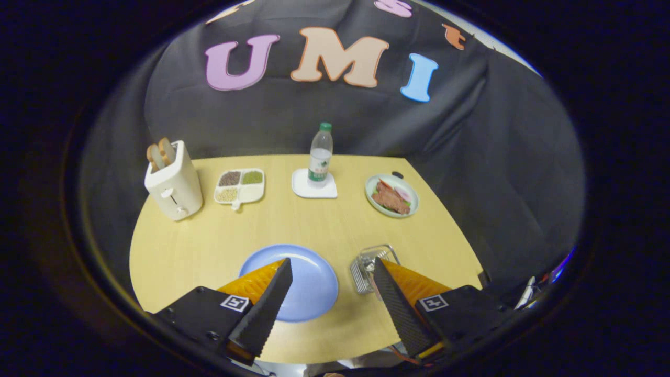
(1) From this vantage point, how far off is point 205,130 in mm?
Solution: I'd say 511 mm.
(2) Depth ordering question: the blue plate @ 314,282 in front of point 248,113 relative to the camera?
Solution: yes
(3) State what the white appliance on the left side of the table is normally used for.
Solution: Toasting bread
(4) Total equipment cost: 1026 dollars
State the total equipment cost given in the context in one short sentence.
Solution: The total equipment cost is 1026 dollars.
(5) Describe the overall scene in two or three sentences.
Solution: A light wooden table is set with several kitchen items, including a toaster holding bread, a bottle, a divided dish, and a blue plate. Dark fabric hangs behind the table with colorful letters on it. Two gripper fingers reach in from the bottom of the view.
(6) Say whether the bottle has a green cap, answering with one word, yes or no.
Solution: Yes
